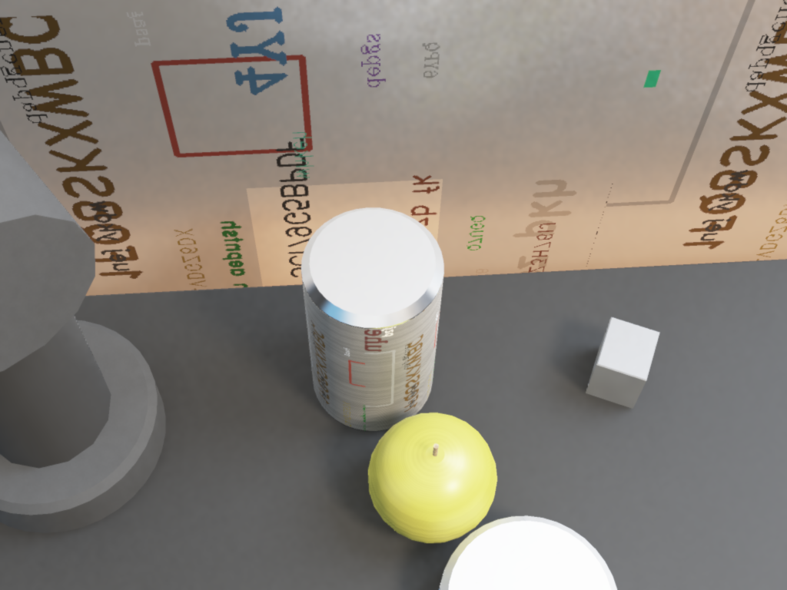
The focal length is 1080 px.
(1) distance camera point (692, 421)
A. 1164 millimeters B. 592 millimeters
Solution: B
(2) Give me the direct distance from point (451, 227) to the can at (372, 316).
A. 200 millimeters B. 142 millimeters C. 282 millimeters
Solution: A
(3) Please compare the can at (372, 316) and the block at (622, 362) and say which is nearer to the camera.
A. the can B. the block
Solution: A
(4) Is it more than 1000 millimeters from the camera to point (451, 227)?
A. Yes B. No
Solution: B
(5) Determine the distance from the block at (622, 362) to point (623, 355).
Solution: 5 millimeters
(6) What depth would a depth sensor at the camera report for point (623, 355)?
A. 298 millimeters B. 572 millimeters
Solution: B
